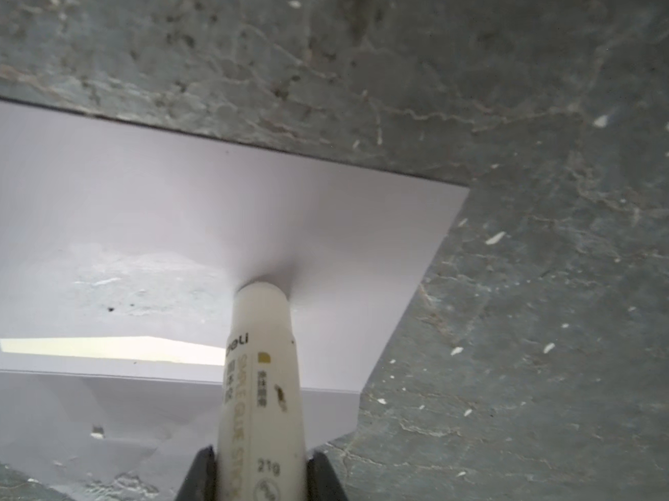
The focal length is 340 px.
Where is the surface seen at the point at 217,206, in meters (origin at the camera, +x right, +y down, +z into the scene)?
(-0.040, -0.014, 0.113)

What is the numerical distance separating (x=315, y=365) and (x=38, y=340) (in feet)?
0.404

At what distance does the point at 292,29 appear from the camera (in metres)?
0.095

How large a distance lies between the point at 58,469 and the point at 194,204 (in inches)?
5.10

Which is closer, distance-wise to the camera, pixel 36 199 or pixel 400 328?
pixel 36 199

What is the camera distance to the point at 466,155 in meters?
0.129

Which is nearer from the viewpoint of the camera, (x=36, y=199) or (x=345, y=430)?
(x=36, y=199)

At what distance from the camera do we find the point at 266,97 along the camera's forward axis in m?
0.101

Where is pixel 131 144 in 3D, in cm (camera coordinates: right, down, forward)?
(-6.1, -3.0, 9.6)

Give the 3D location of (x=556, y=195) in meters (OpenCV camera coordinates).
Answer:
(0.080, -0.018, 0.148)

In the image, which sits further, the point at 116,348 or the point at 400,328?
the point at 400,328

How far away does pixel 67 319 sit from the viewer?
0.119m

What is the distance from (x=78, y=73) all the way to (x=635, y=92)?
6.62 inches

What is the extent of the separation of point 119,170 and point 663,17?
0.163 meters

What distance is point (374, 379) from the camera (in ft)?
0.605

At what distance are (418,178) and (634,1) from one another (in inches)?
2.64

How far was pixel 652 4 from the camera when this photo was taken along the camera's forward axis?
0.119 m

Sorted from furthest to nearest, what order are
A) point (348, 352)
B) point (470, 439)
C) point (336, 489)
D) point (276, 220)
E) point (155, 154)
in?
point (470, 439) > point (348, 352) > point (276, 220) > point (155, 154) > point (336, 489)

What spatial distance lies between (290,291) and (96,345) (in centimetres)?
8.7

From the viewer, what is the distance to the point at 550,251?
16.3cm

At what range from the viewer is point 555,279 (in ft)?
0.569

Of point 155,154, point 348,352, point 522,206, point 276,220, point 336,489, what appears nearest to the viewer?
point 336,489

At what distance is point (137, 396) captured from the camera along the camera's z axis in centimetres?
14.4
